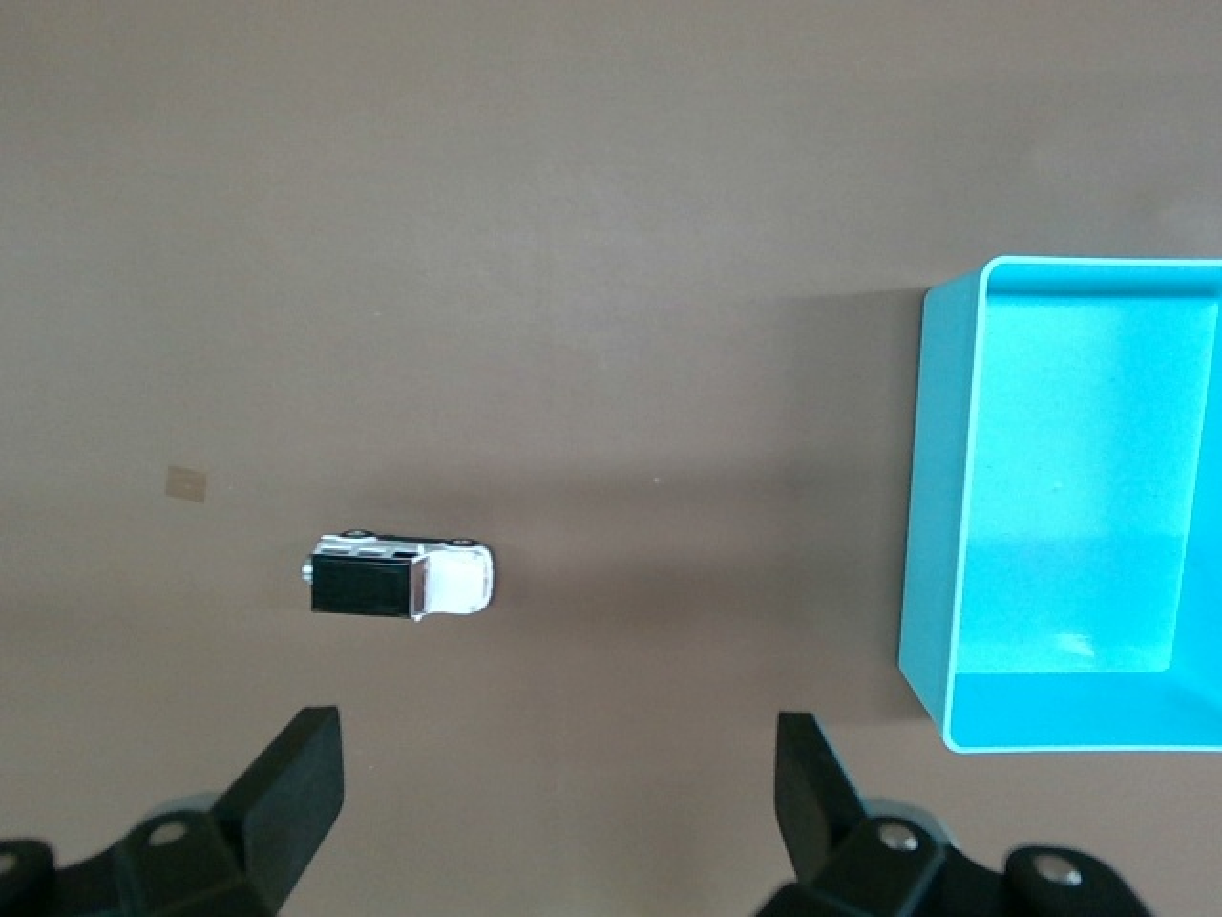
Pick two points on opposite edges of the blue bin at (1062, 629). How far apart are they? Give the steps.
Physical span ≈ 32.2 cm
Opposite edges: (1060, 258), (1060, 749)
Apparent span = 749 - 258 = 491 px
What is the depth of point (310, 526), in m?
0.557
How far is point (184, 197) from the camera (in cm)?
52.1
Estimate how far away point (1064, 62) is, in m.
0.518
